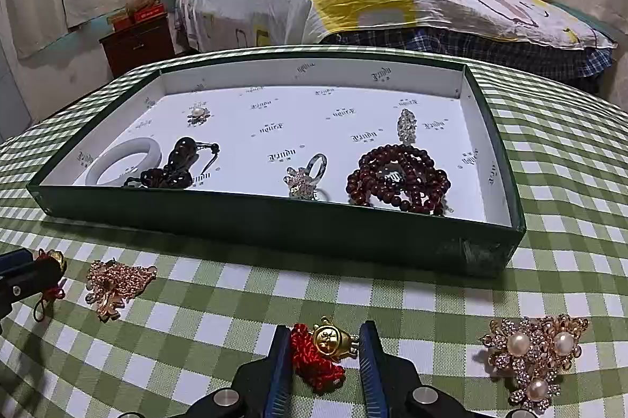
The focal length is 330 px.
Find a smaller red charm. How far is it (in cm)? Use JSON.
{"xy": [320, 371], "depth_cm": 11.6}
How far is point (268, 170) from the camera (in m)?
0.20
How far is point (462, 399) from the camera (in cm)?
11.0
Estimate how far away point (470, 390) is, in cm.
11.2
